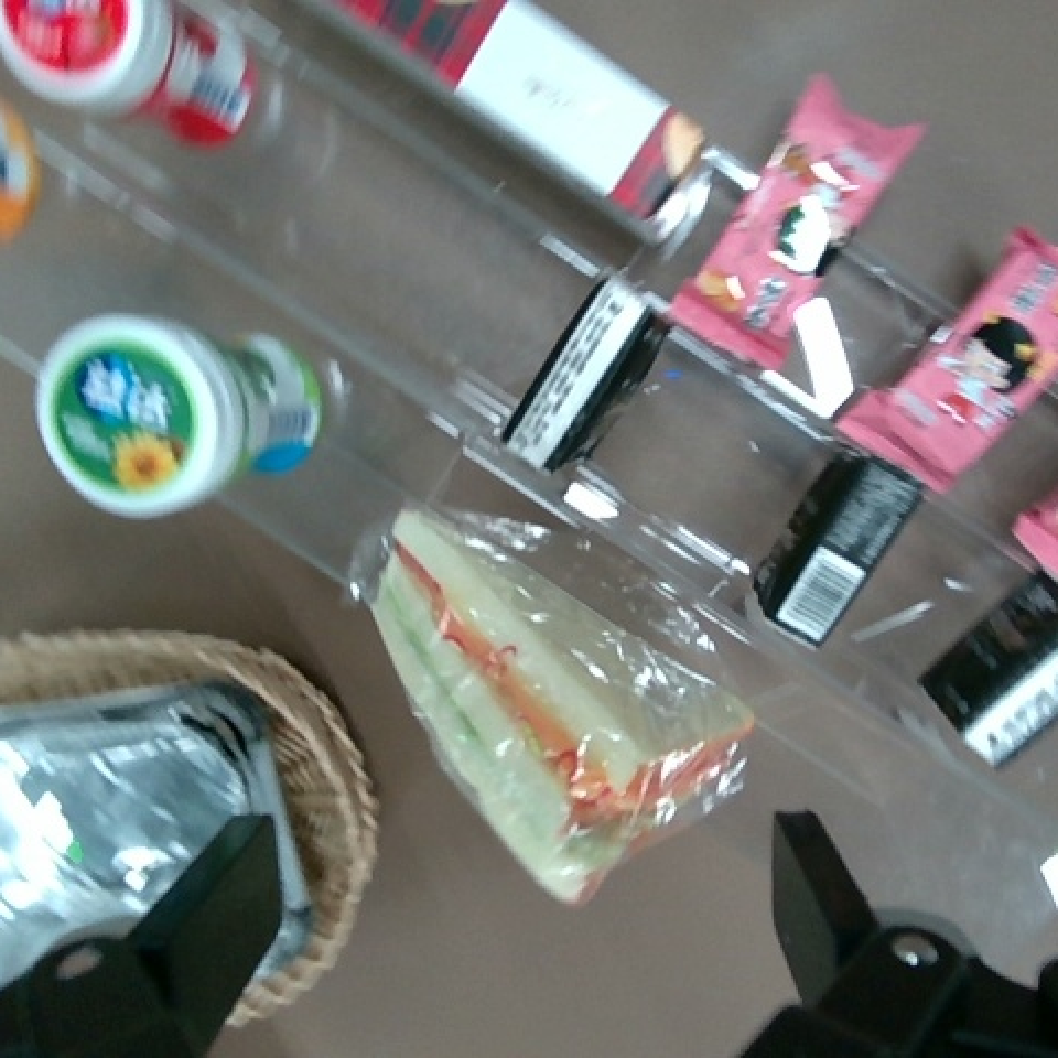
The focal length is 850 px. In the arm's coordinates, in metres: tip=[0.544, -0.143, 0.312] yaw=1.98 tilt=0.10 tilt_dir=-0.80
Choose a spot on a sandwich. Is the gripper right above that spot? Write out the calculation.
Sandwich: pixel (558, 706)
Spot straight below the gripper: (627, 533)
Offset right in the picture ~ -0.008 m
Offset up in the picture ~ -0.013 m
Picture right, in the arm's axes = (cos(yaw), sin(yaw)) = (cos(1.98), sin(1.98)) = (-0.398, 0.917)
Picture up, in the arm's axes = (-sin(yaw), cos(yaw)) = (-0.917, -0.398)
Move = offset right * picture right + offset up * picture up = -0.008 * (-0.398, 0.917) + (-0.013) * (-0.917, -0.398) = (0.015, -0.002) m
New position = tip + move = (0.544, -0.143) + (0.015, -0.002) = (0.559, -0.145) m
Distance to move = sqrt(0.015**2 + (-0.002)**2) = 0.015 m
Lined up (within 0.02 m)? 0.015 < 0.02, so yes
